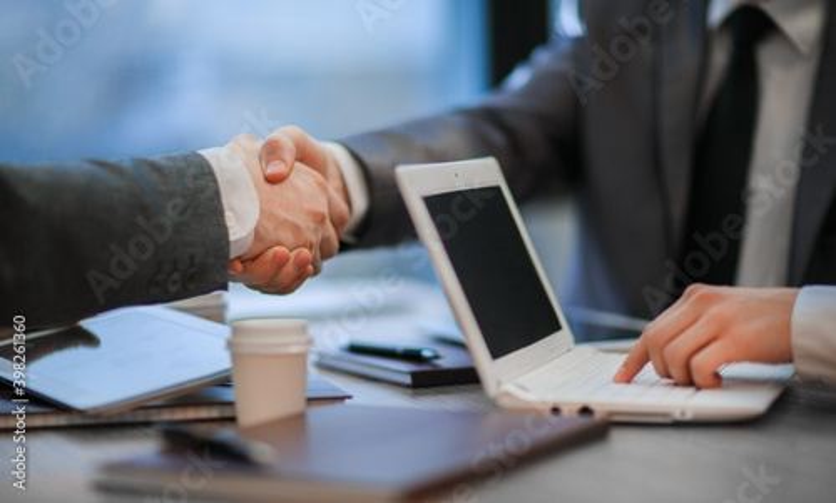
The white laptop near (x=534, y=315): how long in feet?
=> 1.1 ft
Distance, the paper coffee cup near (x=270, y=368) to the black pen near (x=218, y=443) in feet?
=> 0.5 ft
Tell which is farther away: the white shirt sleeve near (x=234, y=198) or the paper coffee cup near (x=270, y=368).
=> the white shirt sleeve
